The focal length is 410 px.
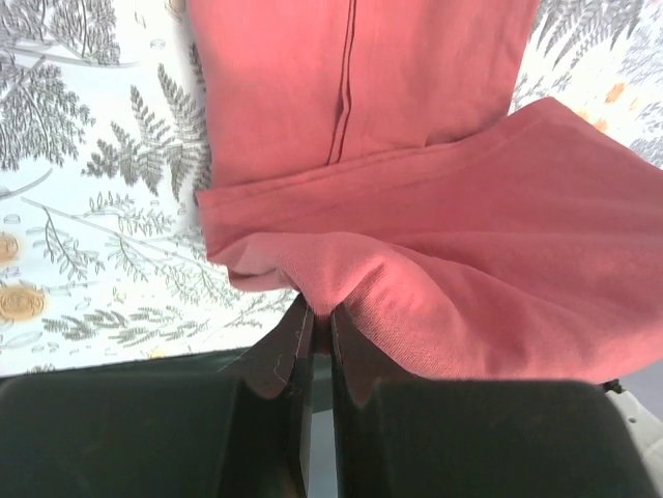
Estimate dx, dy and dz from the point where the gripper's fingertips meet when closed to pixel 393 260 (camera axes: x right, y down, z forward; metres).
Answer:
(0.027, -0.015, 0.003)

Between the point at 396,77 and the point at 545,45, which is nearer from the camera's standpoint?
the point at 396,77

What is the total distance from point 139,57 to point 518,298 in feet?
0.69

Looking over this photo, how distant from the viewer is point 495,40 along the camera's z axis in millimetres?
278

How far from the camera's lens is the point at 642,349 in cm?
16.4

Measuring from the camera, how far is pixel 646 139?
0.45 meters

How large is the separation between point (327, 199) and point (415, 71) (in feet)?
0.33

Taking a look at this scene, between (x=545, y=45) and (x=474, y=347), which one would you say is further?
(x=545, y=45)

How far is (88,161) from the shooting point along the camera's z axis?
0.698 feet

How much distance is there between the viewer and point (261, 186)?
0.817 feet

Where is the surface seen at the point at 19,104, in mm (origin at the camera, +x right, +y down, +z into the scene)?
(-141, -69, 186)

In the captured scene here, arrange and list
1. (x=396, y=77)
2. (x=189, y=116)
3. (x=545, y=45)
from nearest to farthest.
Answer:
(x=189, y=116)
(x=396, y=77)
(x=545, y=45)

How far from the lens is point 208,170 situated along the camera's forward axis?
246 millimetres

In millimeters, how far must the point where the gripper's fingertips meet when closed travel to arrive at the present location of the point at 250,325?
203

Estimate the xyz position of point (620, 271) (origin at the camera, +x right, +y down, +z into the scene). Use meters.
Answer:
(0.133, 0.008, 0.181)

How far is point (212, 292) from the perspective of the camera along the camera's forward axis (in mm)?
301

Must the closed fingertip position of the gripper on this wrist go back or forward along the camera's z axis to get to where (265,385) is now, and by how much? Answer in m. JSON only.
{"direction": "back", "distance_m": 0.082}

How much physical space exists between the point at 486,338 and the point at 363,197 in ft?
0.45

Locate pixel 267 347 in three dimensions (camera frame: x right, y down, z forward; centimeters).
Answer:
(-1.3, 2.1, 9.2)

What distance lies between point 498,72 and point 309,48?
0.508ft

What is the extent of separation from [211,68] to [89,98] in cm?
6.1

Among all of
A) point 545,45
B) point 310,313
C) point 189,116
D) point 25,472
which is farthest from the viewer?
point 545,45

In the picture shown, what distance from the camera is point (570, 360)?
0.525 ft

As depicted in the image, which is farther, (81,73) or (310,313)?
(81,73)

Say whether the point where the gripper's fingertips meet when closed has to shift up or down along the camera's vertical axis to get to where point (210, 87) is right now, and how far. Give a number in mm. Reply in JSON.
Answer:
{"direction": "up", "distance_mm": 104}

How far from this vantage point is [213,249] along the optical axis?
0.816 ft
